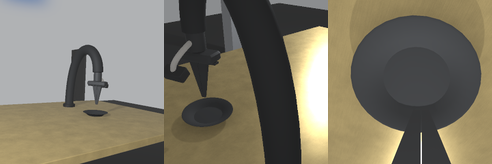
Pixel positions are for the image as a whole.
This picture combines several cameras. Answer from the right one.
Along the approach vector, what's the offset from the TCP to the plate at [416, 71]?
6.1 centimeters
